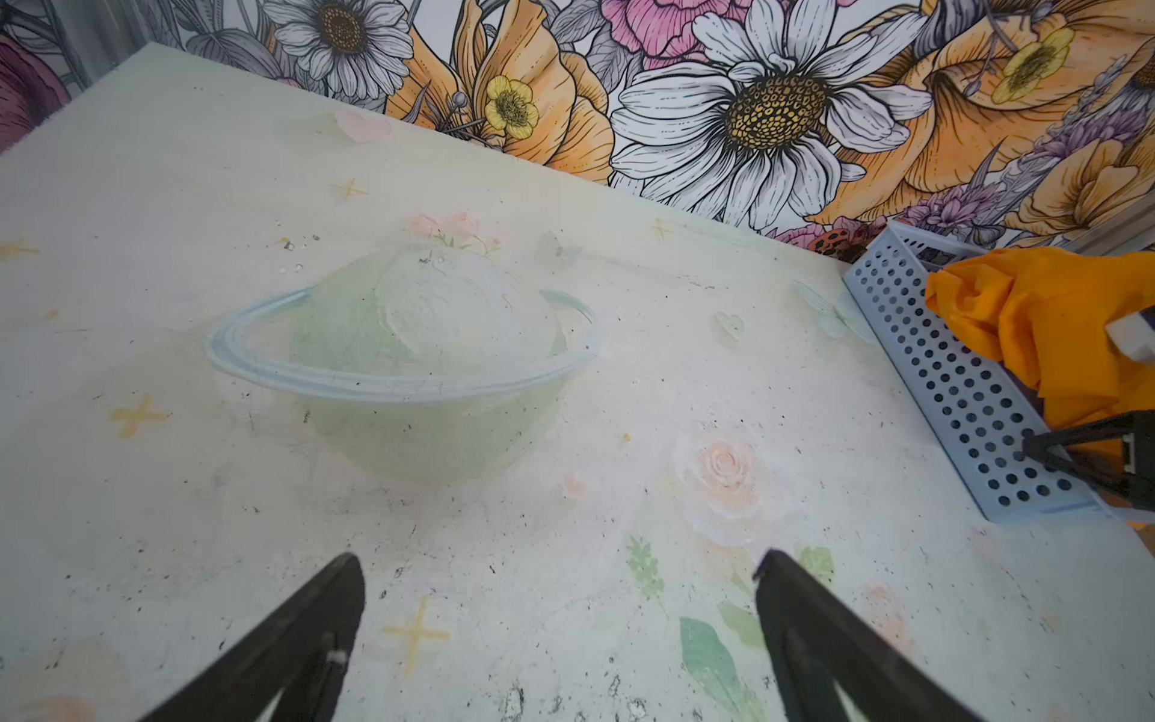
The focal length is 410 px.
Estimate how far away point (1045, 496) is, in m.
0.36
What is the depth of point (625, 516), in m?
0.28
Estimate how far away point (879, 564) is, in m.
0.33
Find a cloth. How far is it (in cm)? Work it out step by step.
Pixel: (1028, 304)
Endpoints: (1040, 248), (1040, 397)
Apparent size = 397 - 248 = 149 px
Actual size ≈ 13.4 cm
Distance = focal length · actual size / apparent size = 410 · 13.4 / 149 = 36.9 cm
